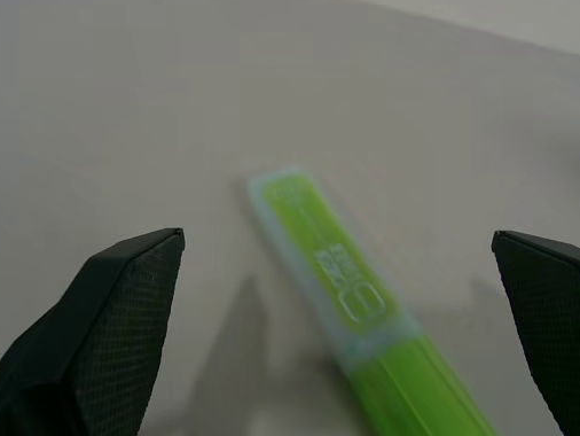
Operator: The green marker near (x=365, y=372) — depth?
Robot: 13.2 centimetres.
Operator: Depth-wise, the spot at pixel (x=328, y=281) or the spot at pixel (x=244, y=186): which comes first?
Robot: The spot at pixel (x=328, y=281).
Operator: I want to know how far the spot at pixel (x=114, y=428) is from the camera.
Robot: 6.9 centimetres.
